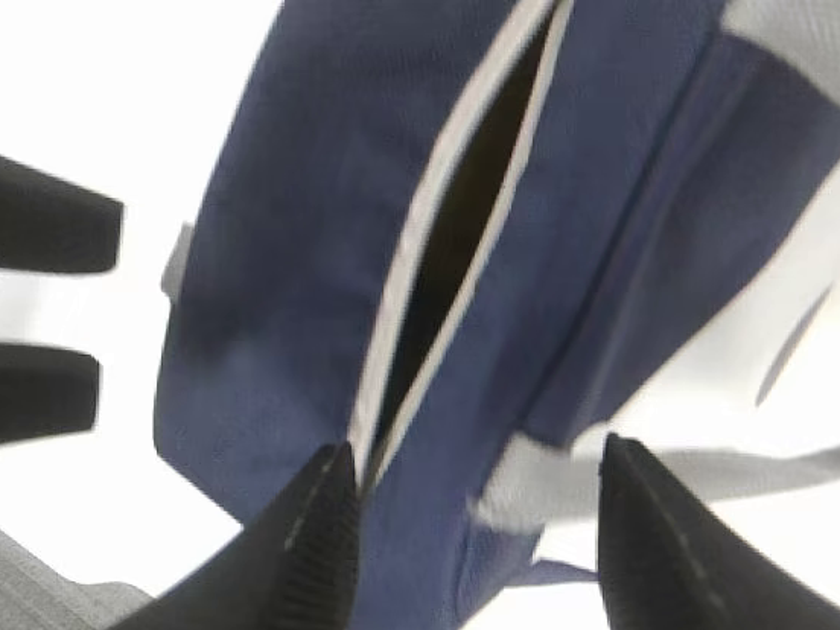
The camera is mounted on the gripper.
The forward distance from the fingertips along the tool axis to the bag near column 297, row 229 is 6.4 cm.
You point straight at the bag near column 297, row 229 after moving 3.9 cm to the left and 2.6 cm up.
